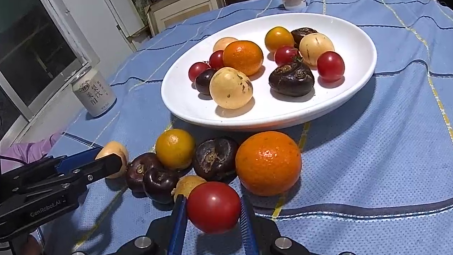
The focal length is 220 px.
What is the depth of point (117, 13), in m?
1.291
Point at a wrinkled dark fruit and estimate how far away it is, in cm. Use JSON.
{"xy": [213, 160], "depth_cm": 17.0}
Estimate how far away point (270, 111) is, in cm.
20.0
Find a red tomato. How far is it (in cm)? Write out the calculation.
Pixel: (213, 204)
Edge pixels: (186, 207), (240, 207)
Apparent size = 240 - 186 = 54 px
True size ≈ 2.8 cm
Distance from the camera = focal length × true size / apparent size = 220 × 2.8 / 54 = 11.4 cm
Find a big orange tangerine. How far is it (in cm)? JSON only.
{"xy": [269, 160], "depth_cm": 13.0}
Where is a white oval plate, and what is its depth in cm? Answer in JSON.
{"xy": [354, 38], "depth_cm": 20.0}
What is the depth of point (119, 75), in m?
0.497
